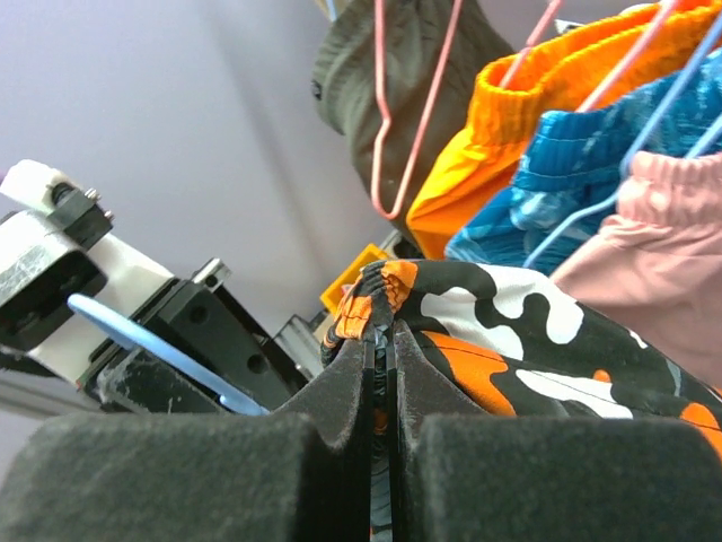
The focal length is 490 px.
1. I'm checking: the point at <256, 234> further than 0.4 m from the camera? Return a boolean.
true
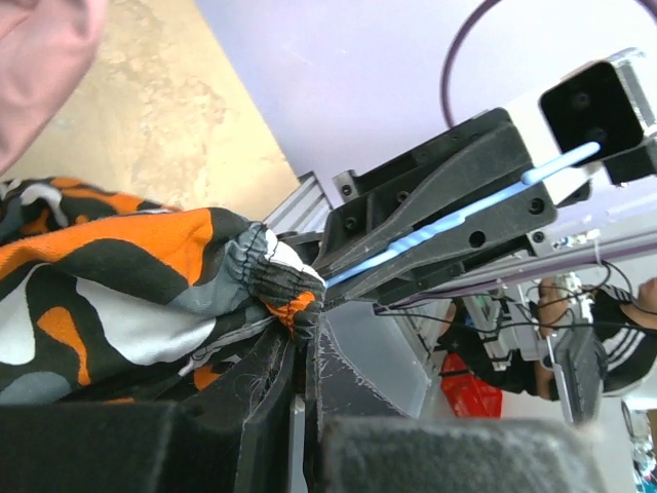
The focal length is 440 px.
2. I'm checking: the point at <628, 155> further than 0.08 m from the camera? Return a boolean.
true
